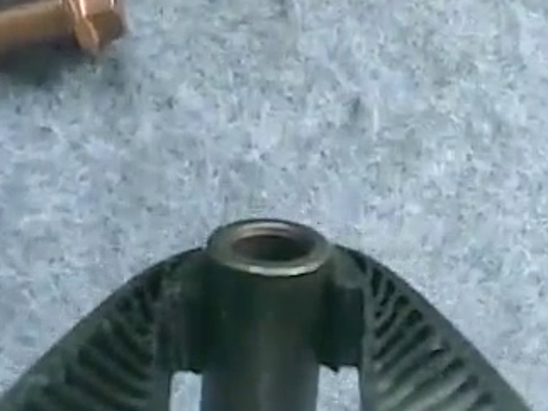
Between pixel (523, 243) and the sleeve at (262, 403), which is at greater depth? pixel (523, 243)
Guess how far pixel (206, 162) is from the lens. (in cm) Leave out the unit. 16.1
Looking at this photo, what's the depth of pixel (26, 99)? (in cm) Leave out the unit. 15.9
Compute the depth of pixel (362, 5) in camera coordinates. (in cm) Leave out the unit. 16.6
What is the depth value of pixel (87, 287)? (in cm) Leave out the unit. 15.7
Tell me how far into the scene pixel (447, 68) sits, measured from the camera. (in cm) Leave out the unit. 16.6
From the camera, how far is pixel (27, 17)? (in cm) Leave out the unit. 14.9
